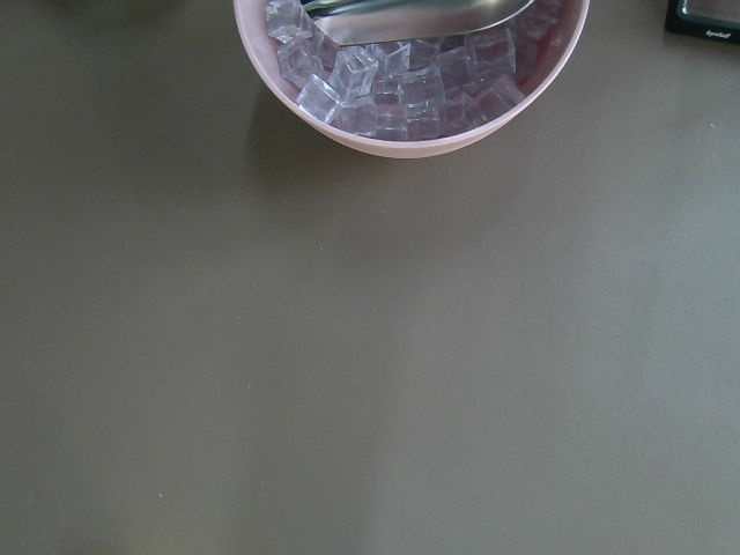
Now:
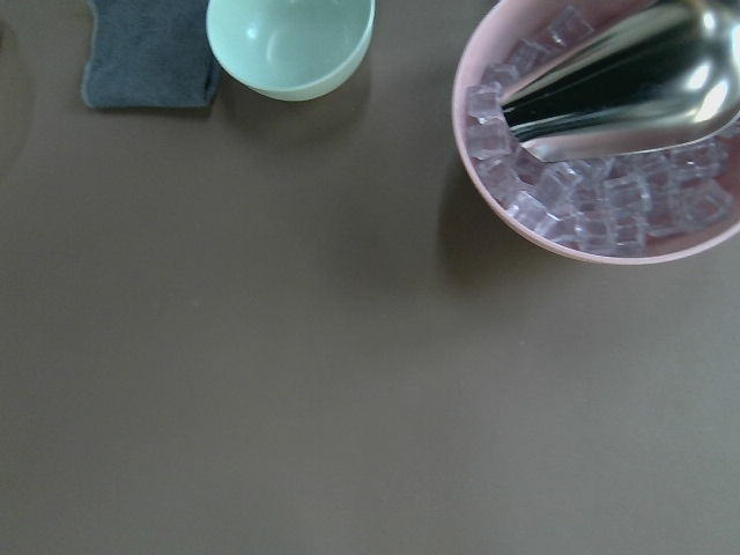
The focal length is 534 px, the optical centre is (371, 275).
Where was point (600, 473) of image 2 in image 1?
[385, 386]
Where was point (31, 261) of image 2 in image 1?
out of view
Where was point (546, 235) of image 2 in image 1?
[337, 124]
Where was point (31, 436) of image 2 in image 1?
out of view
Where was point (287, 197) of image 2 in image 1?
[96, 78]
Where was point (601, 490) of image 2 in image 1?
[384, 404]
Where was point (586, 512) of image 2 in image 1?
[367, 425]
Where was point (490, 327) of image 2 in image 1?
[294, 231]
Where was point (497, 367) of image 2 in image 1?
[296, 272]
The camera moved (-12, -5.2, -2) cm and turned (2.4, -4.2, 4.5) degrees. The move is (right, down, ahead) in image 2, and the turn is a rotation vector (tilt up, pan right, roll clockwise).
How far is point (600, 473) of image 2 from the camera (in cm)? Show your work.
In image 1: (385, 386)
Lens distortion: small
Corrected for the turn = (385, 386) rotated by (-2.4, 4.2, -4.5) degrees = (434, 407)
Disparity in x = 434 - 600 = -166 px
Pixels from centre = 434 - 371 = 63 px
Depth = (focal length × move right - pixels from centre × move ahead) / disparity = (534 × (-12) - 63 × (-2)) / (-166) = (-6408 - (-126)) / (-166) = -6282 / (-166) = 37.8 cm
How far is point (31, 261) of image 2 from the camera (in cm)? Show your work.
In image 1: out of view, so can't triangulate
Estimated depth ≈ 47.8 cm
